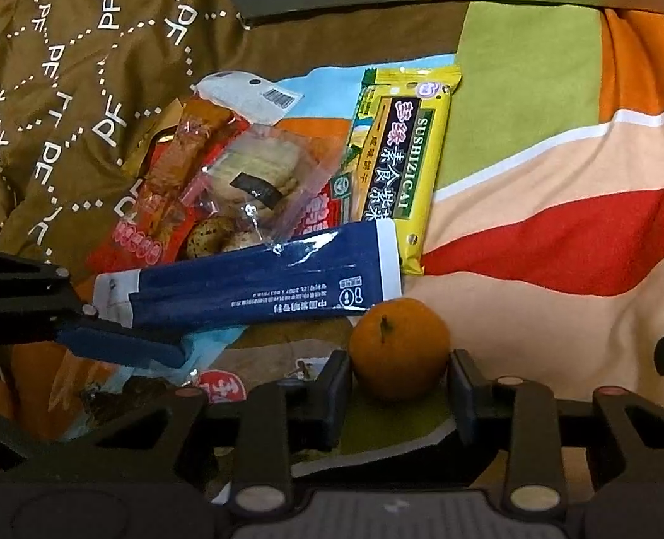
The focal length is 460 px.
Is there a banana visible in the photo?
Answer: No, there is not.
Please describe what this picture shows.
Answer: The picture shows a black gripper positioned around a small citrus fruit, with a blue tube-shaped package and several packaged snacks lying beyond it on a multicoloured patterned fabric.
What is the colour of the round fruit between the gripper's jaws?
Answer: The round fruit is orange.
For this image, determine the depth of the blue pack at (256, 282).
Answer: 21.1 centimeters.
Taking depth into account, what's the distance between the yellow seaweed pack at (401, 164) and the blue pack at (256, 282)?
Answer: 8.7 centimeters.
